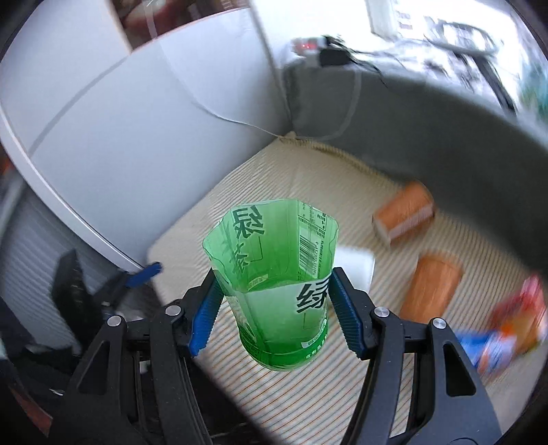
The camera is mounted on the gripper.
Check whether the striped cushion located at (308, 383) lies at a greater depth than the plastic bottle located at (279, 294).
Yes.
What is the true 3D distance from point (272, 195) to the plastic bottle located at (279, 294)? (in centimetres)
The distance is about 36.6 centimetres.
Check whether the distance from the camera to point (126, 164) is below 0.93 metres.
Yes.
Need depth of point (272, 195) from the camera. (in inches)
Roughly 17.3 inches from the viewpoint.
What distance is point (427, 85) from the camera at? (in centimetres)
About 21.0 centimetres from the camera.
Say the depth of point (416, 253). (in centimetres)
It's about 26.7 centimetres away.
